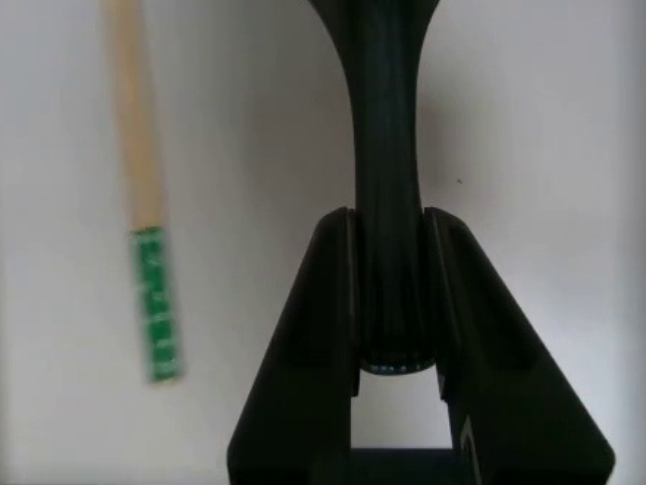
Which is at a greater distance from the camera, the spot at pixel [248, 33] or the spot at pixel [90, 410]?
the spot at pixel [90, 410]

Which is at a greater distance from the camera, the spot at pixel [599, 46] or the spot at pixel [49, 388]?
the spot at pixel [49, 388]

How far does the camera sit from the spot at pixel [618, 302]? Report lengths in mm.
218 millimetres

